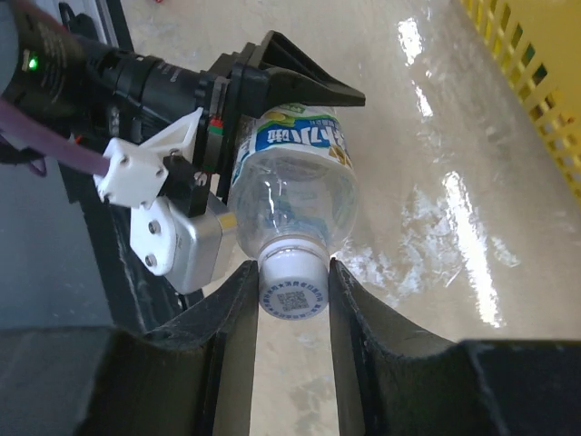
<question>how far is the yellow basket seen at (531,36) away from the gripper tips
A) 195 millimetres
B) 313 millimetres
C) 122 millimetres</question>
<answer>A</answer>
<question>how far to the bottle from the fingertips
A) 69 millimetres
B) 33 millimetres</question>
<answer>B</answer>
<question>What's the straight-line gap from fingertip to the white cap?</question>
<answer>15 millimetres</answer>
